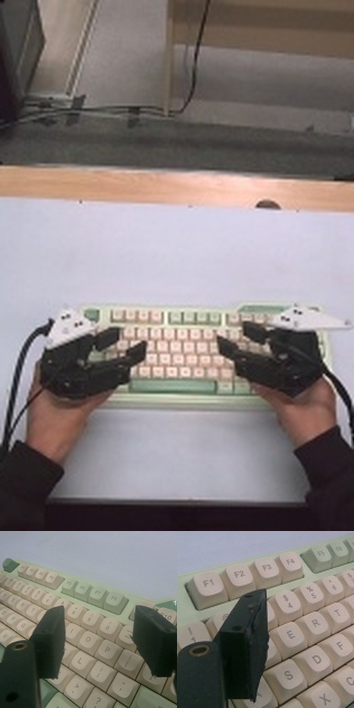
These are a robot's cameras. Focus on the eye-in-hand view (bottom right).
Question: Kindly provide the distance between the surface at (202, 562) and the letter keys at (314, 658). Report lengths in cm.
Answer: Close to 12.3 cm.

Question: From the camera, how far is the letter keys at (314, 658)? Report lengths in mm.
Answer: Looks like 130 mm.

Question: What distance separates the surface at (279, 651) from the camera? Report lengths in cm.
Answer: I'd say 13.1 cm.

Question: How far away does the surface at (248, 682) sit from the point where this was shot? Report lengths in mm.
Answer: Estimated at 77 mm.

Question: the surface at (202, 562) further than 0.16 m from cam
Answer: Yes.

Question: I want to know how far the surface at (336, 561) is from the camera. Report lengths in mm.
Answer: Maybe 179 mm.

